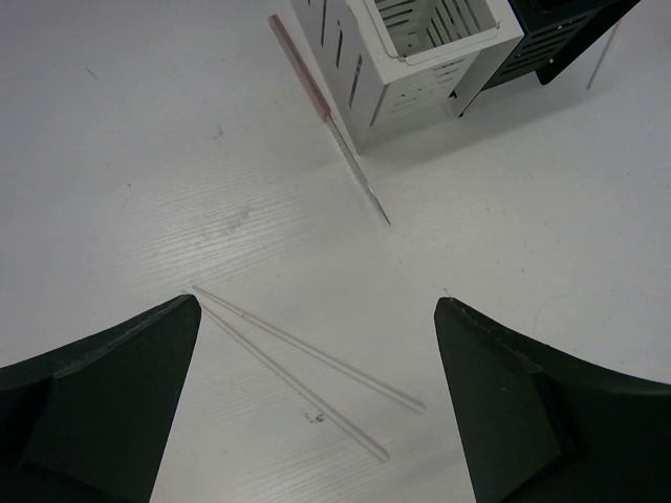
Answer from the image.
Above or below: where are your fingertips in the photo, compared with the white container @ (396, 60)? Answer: below
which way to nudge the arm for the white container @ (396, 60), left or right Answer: right
